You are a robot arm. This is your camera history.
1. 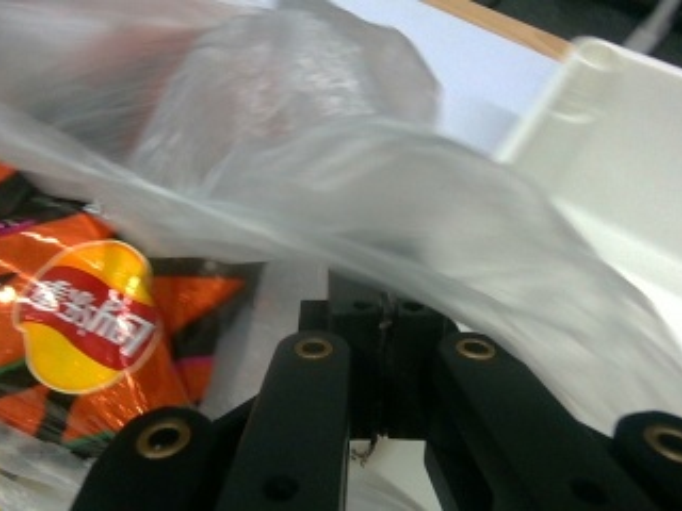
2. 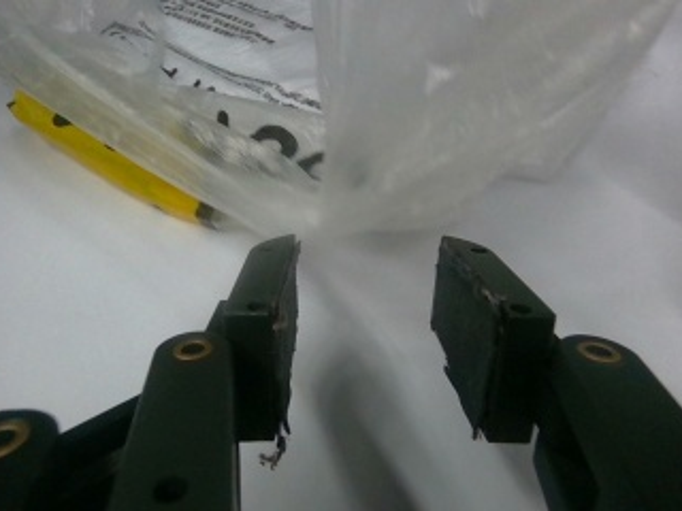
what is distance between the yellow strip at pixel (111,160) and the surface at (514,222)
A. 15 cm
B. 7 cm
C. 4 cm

A. 15 cm

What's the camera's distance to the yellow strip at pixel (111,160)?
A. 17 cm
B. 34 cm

A. 17 cm

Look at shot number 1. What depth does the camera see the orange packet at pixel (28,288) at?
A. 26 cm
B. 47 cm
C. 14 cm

C. 14 cm

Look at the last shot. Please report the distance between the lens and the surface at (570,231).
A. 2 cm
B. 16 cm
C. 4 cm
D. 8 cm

B. 16 cm

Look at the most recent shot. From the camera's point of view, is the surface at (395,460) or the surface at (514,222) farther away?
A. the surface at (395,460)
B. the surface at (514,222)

B. the surface at (514,222)

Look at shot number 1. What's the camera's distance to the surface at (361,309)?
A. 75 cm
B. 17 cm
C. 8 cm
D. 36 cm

C. 8 cm

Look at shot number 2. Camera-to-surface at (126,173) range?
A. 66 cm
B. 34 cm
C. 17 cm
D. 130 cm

C. 17 cm

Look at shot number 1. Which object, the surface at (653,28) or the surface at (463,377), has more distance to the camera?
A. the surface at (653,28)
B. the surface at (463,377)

A. the surface at (653,28)

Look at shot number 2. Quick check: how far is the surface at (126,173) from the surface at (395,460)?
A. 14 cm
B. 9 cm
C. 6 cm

A. 14 cm

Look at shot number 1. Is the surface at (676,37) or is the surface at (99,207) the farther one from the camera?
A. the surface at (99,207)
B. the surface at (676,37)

B. the surface at (676,37)

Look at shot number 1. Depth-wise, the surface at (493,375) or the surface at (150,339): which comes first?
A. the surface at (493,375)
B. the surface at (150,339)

A. the surface at (493,375)

